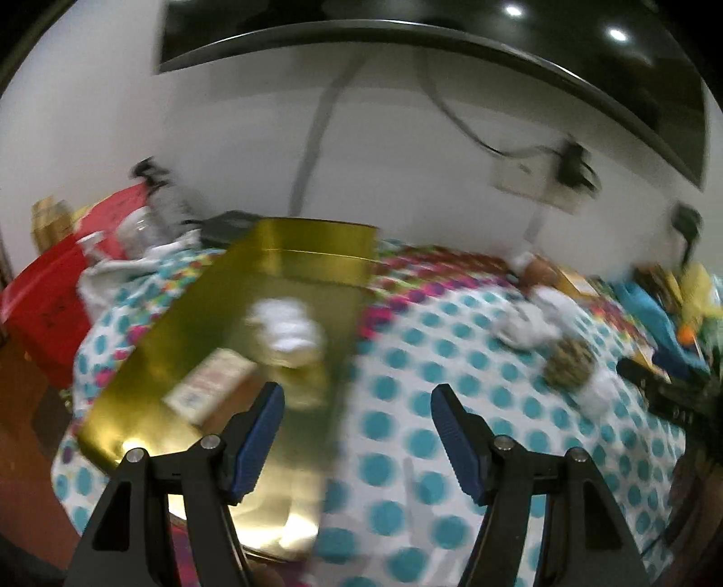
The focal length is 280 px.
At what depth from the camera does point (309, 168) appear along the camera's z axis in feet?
1.27

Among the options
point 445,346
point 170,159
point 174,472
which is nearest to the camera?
point 174,472

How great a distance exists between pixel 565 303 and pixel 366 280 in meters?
0.25

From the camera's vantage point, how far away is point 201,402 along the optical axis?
0.488 feet

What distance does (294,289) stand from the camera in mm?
305

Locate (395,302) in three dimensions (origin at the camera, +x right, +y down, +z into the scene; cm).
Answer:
(4.2, -1.0, 30.4)

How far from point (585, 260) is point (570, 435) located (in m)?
0.40

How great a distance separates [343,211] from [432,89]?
243 mm

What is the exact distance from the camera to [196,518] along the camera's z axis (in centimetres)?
4.3

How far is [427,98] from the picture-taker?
29.6 centimetres

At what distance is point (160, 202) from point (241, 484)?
489mm

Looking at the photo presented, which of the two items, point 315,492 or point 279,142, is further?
point 279,142

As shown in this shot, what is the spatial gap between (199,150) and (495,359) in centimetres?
54.5

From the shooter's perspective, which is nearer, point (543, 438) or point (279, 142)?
point (543, 438)

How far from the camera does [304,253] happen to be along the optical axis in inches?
14.45

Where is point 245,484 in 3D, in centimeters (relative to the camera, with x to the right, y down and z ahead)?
(-3.3, 5.2, 6.6)

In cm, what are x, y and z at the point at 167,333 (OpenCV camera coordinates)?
(-15.7, 1.8, 19.1)

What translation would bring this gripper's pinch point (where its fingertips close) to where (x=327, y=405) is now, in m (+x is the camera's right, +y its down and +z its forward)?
(-0.022, 0.035, 0.066)

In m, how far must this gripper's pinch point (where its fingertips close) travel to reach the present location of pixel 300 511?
0.09

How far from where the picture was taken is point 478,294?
33.0 cm

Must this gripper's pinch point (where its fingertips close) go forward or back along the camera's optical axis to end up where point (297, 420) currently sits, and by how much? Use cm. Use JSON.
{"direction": "forward", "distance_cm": 5.3}

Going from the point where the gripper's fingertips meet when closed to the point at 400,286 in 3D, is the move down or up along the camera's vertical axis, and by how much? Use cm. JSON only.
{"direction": "up", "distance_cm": 6.6}

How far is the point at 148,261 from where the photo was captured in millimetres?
312

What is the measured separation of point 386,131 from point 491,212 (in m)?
0.21

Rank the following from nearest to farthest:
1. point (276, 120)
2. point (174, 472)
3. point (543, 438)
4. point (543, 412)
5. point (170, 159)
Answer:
point (174, 472), point (543, 438), point (543, 412), point (276, 120), point (170, 159)

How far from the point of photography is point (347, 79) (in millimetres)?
292

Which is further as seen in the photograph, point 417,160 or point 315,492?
point 417,160
